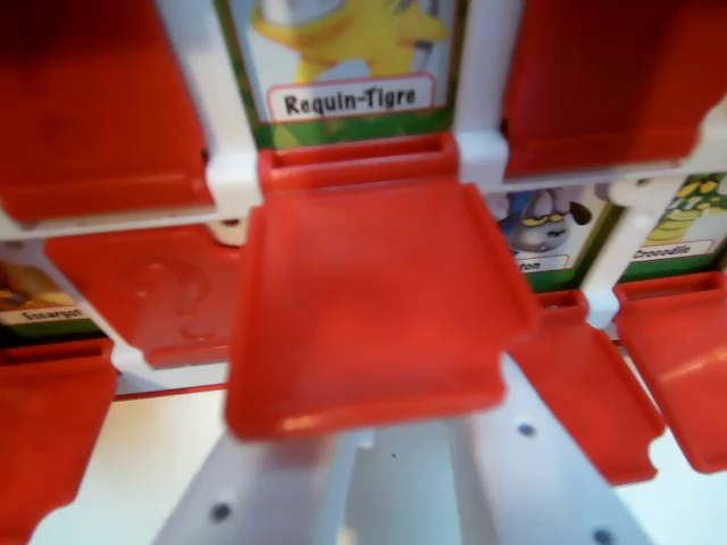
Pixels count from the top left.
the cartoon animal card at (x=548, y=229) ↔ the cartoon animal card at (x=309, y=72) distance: 51 millimetres
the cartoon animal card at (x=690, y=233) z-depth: 78 millimetres
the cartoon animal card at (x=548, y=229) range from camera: 73 millimetres
